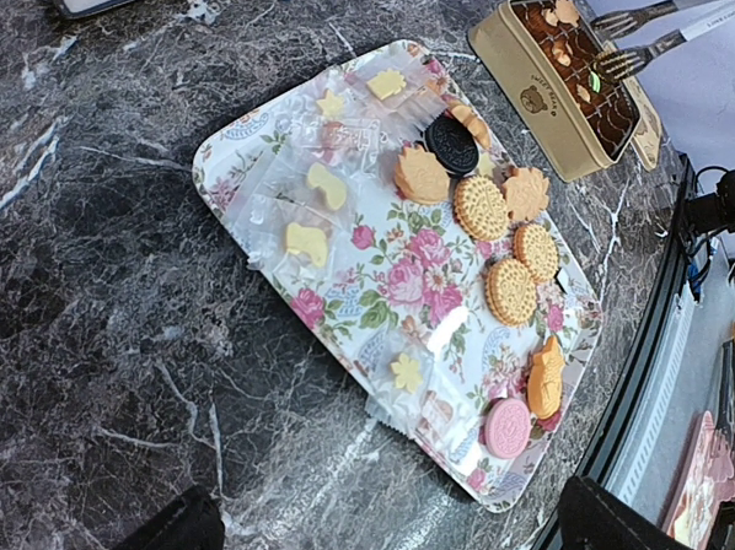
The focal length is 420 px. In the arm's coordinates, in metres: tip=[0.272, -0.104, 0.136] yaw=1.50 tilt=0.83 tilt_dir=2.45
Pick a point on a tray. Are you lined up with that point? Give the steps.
Tray: at (366, 297)
Where the gripper would land if lowered straight down: (258, 445)
Gap right in the image ≈ 0.060 m
Gap up in the image ≈ 0.080 m
Image right, in the arm's axes = (cos(yaw), sin(yaw)) = (cos(1.50), sin(1.50)) = (0.071, 0.997)
Image up, in the arm's axes = (-sin(yaw), cos(yaw)) = (-0.997, 0.071)
Move = gap right × image right + gap up × image up = 0.060 × (0.071, 0.997) + 0.080 × (-0.997, 0.071) = (-0.075, 0.066) m
Goal = tip + move = (0.272, -0.104) + (-0.075, 0.066) = (0.197, -0.038) m
Length of the move = √((-0.075)² + 0.066²) = 0.100 m
Lined up (within 0.02 m)? 0.100 ≥ 0.02, so no
